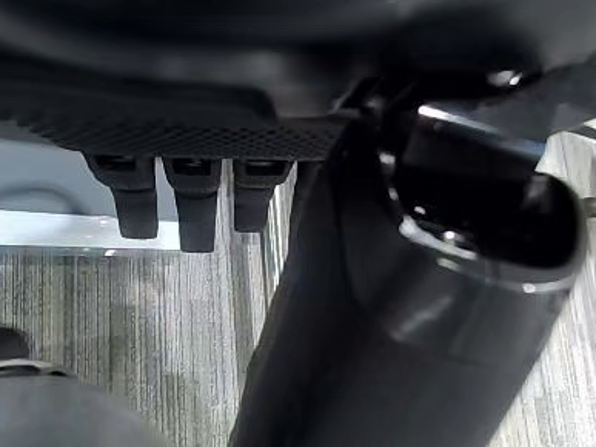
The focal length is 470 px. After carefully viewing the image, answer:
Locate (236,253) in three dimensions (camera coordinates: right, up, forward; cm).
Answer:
(-10.8, -5.3, 78.2)

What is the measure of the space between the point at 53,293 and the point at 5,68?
2.051 feet

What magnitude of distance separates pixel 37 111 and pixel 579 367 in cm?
156.1

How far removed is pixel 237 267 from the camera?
2.549 feet

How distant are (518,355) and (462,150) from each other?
0.030m

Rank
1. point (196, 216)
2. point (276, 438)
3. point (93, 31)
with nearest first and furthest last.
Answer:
1. point (93, 31)
2. point (276, 438)
3. point (196, 216)

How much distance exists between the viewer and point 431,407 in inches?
2.76

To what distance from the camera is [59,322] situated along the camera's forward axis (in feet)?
1.948

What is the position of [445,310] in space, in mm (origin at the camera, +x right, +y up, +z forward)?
(19, -12, 63)

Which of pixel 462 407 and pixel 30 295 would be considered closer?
pixel 462 407

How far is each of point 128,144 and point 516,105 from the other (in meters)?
0.060

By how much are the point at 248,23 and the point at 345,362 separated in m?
0.048

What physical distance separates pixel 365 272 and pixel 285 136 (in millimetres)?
26

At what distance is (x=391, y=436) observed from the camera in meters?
0.073

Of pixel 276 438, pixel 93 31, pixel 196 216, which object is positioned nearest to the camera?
pixel 93 31

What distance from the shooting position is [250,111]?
69 millimetres

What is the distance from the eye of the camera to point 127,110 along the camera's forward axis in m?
0.068

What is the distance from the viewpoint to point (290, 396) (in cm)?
7.6

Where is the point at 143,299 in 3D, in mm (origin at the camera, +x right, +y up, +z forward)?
(-234, -115, 670)

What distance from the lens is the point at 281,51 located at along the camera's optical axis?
0.194 feet

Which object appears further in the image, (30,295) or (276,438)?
(30,295)

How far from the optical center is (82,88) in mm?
62
